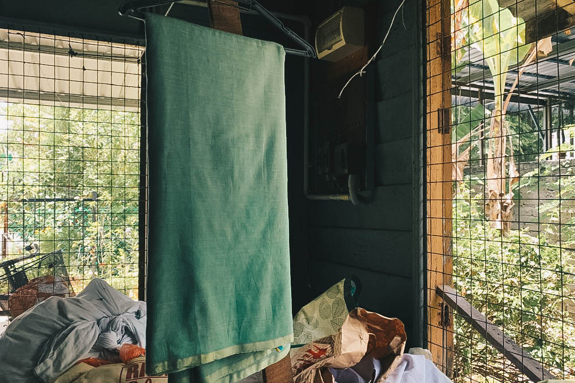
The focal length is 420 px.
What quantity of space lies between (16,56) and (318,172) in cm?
197

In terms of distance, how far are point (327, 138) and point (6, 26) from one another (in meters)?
1.71

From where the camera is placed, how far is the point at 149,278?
0.87 metres

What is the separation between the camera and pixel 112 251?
228 centimetres

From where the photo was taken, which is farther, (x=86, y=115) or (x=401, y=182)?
(x=86, y=115)

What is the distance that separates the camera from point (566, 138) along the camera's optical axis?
3828mm

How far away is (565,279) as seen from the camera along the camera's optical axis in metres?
3.26

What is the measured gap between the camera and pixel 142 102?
229cm

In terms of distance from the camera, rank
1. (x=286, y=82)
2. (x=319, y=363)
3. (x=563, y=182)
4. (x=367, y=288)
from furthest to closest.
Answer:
(x=563, y=182) > (x=286, y=82) > (x=367, y=288) > (x=319, y=363)

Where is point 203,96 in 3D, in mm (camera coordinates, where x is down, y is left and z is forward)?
(-217, 190, 965)

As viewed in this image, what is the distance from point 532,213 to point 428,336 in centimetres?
321

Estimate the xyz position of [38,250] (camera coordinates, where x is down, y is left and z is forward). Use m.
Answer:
(0.35, 1.48, 2.54)

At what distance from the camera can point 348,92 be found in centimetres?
212

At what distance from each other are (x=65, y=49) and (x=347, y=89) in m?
1.62

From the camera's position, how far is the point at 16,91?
92.1 inches

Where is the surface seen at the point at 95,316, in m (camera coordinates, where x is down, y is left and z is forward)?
(0.50, 0.77, 1.71)

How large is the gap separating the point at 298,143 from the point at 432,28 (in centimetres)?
118

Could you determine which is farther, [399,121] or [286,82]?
[286,82]

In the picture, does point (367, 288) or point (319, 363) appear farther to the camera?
point (367, 288)

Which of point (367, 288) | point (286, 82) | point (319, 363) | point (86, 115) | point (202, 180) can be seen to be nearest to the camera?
point (202, 180)

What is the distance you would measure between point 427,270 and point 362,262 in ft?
1.55

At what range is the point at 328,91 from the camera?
233cm

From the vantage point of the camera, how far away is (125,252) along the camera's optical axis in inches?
99.3
